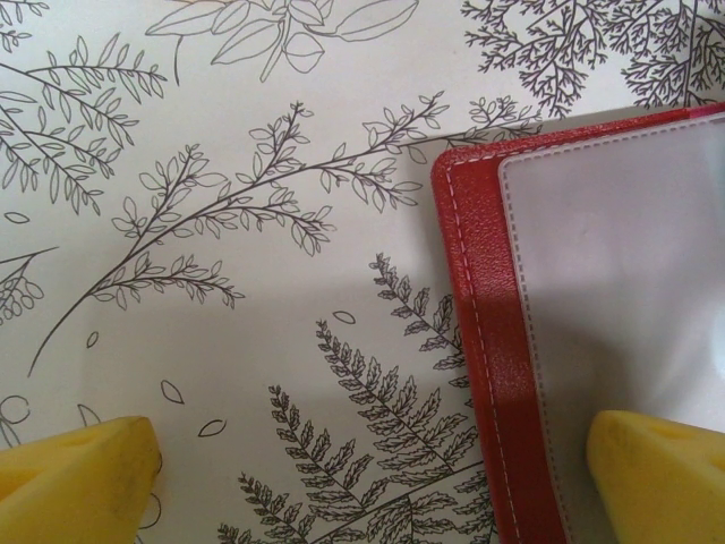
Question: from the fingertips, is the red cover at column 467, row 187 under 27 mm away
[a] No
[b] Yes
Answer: a

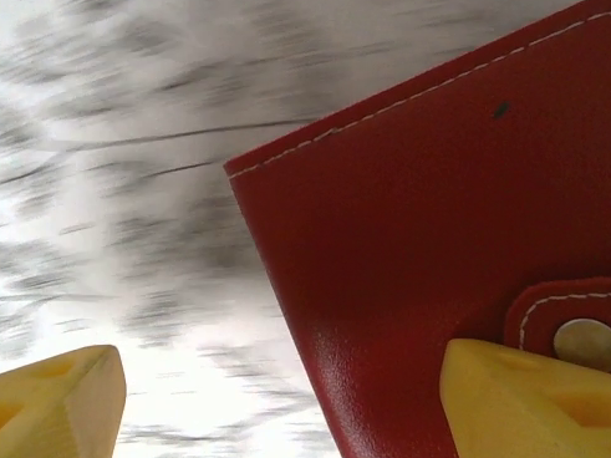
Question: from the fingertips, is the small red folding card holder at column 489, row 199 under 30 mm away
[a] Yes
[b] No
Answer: b

